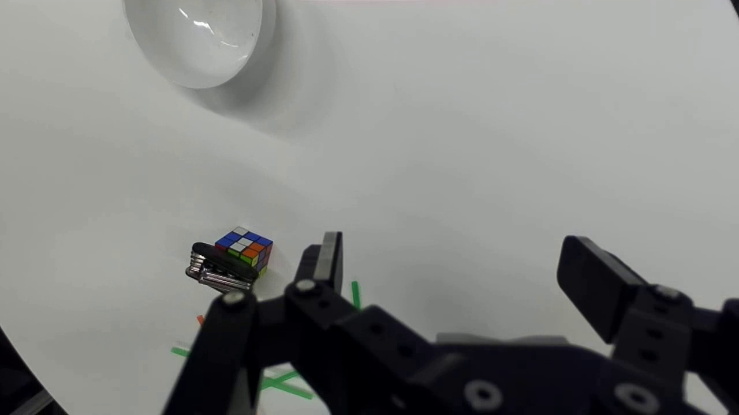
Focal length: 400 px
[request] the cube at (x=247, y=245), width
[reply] 0.062 meters
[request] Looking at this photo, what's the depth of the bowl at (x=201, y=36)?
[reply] 0.446 meters
